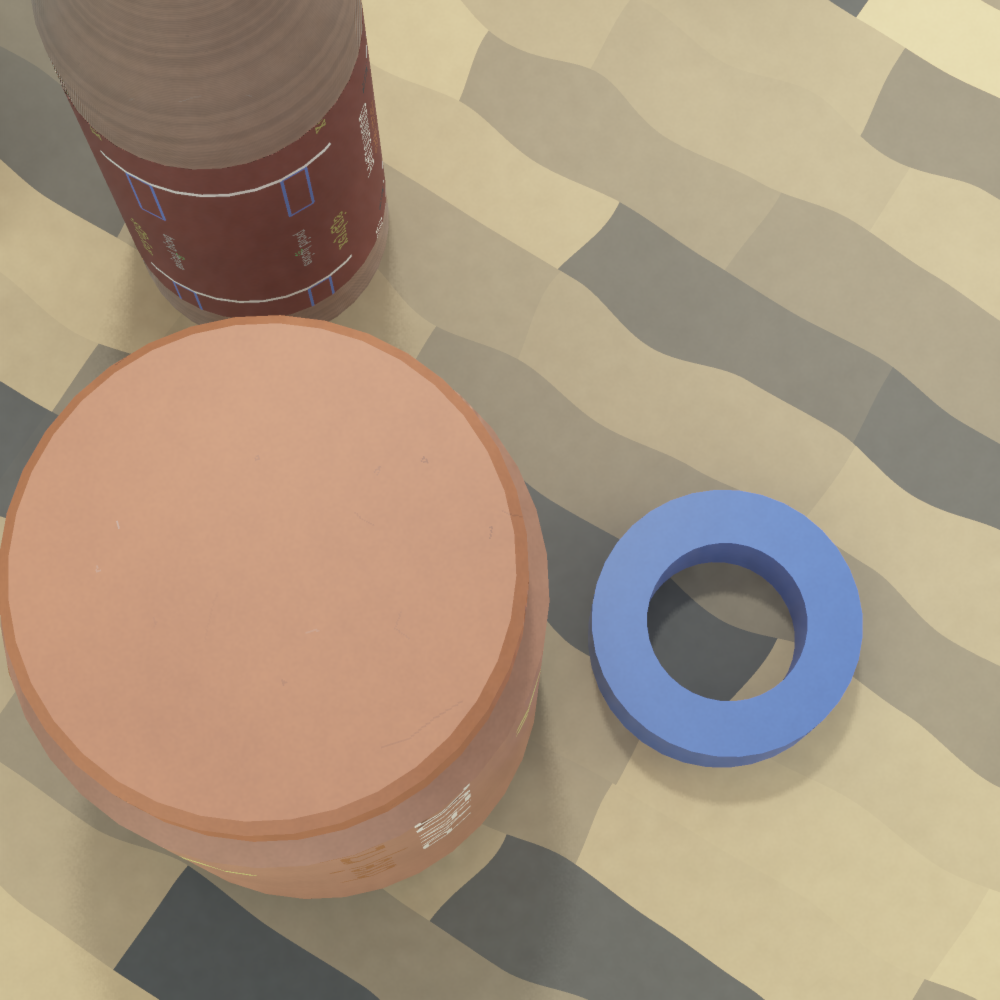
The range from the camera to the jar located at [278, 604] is 13.2 in.
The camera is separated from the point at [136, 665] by 13.1 in.
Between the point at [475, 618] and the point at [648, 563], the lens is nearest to the point at [475, 618].
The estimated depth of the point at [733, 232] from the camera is 18.7 in.
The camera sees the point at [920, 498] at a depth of 18.1 in.
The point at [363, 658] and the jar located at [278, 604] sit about 0.6 in from each other.
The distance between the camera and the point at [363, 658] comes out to 13.2 in.
